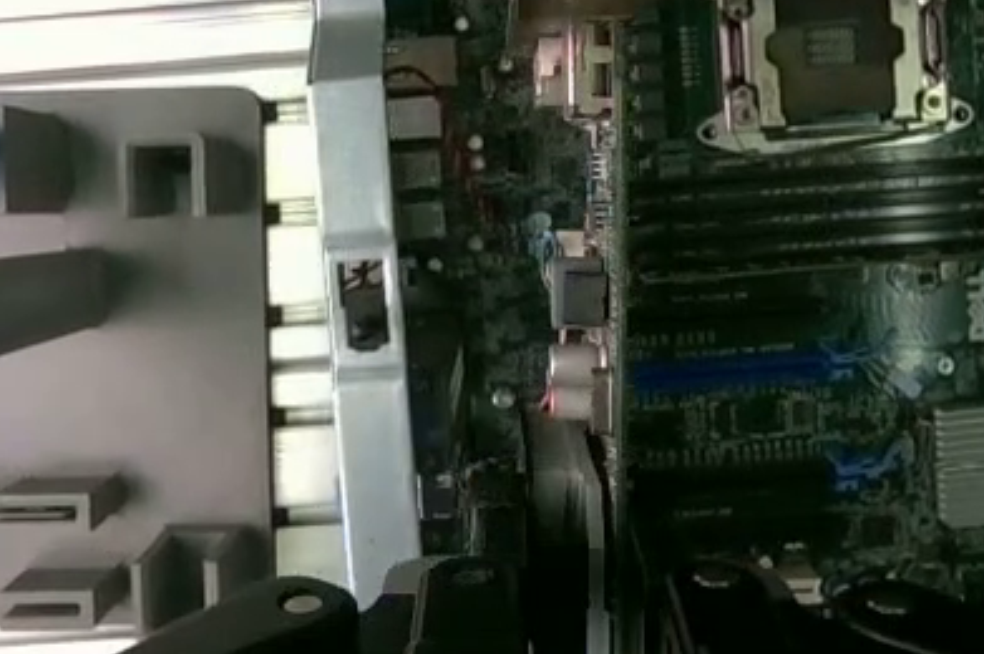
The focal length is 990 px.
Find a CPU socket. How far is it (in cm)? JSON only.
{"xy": [829, 28], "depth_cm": 36.0}
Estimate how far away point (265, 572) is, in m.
0.386
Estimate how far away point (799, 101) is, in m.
0.361
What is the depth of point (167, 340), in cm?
38.1
